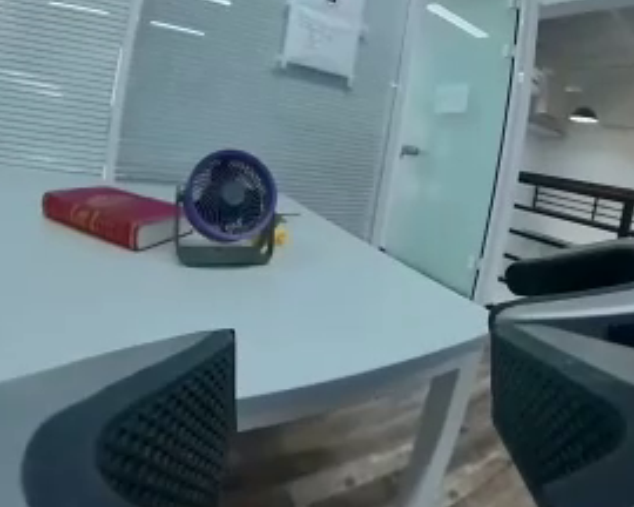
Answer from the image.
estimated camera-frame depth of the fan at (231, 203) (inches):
23.0
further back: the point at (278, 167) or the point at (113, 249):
point at (278, 167)
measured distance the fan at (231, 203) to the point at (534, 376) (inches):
21.9
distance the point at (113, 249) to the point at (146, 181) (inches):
26.2
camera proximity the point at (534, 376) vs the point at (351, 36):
point at (534, 376)
